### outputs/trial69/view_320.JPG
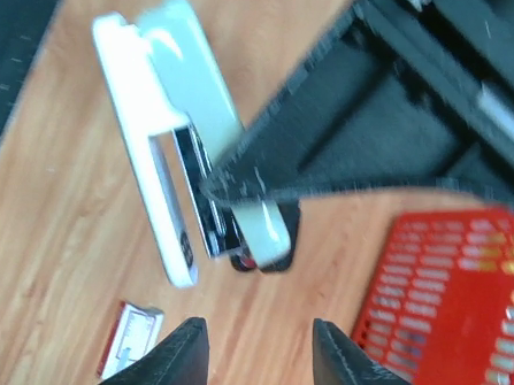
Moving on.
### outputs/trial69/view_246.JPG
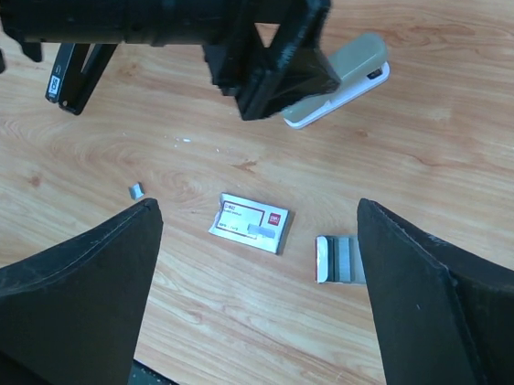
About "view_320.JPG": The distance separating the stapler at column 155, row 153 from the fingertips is 7cm.
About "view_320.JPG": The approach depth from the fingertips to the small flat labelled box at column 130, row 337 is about 14cm.
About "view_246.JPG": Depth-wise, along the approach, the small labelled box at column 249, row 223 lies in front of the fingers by 10cm.
